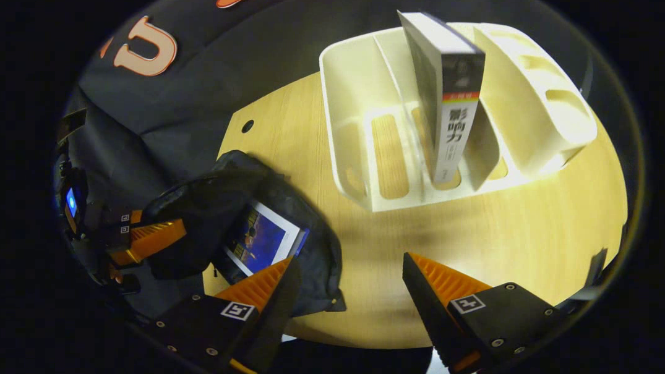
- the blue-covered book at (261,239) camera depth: 34 centimetres
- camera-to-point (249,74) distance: 48 centimetres
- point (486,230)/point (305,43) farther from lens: point (305,43)
